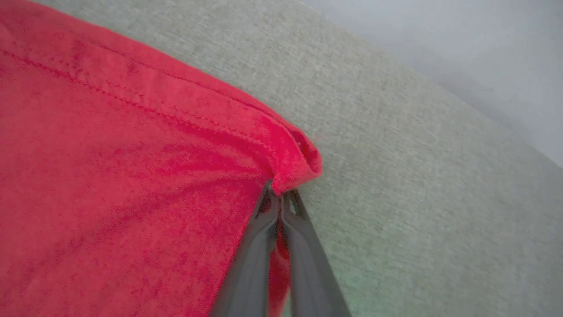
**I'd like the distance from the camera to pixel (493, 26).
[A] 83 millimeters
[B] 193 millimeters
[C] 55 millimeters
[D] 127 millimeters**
[B] 193 millimeters

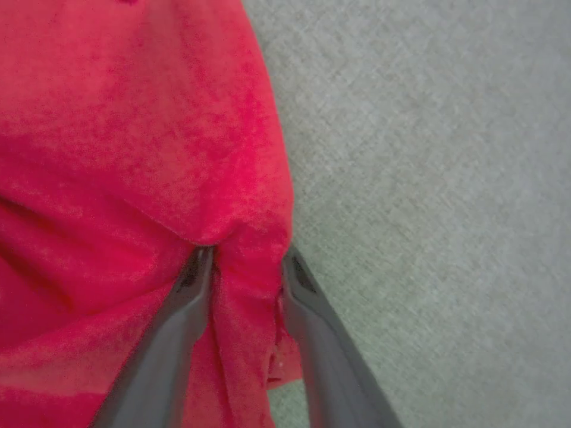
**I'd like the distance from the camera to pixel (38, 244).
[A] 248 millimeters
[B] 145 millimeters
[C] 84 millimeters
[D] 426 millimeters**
[C] 84 millimeters

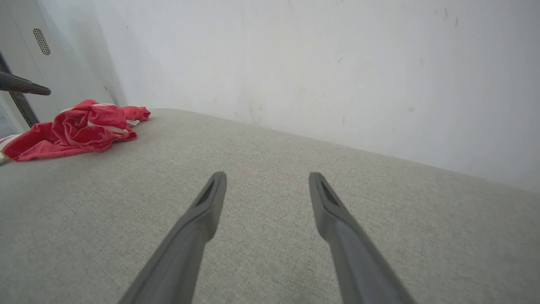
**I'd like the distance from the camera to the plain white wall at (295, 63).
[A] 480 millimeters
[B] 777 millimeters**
[A] 480 millimeters

